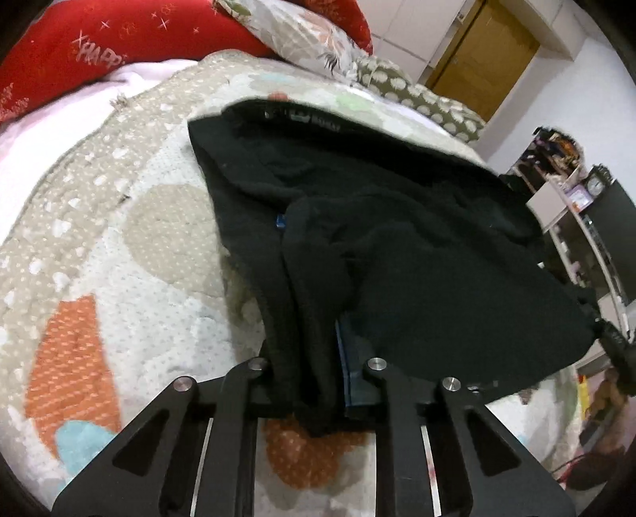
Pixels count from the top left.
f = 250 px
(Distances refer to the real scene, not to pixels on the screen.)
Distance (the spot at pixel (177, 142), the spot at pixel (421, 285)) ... 25 centimeters.
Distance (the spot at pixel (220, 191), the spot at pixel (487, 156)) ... 324 centimeters.
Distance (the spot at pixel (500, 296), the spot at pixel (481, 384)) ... 9 centimeters.
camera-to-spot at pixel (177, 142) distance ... 19 centimeters.
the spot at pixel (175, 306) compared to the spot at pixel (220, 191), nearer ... The spot at pixel (175, 306).
